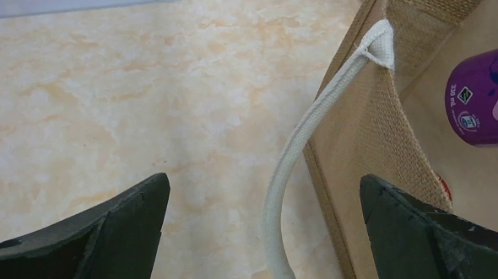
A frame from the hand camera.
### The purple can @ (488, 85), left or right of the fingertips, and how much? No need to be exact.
5 in to the right.

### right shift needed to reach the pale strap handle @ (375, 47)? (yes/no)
Yes.

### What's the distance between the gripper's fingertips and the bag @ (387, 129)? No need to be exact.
~3 in.

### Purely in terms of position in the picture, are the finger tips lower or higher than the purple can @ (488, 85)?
Lower.

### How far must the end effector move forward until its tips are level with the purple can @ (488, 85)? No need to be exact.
~3 in.

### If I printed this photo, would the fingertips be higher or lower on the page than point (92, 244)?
Higher.

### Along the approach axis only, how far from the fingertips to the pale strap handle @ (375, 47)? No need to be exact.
~3 in.

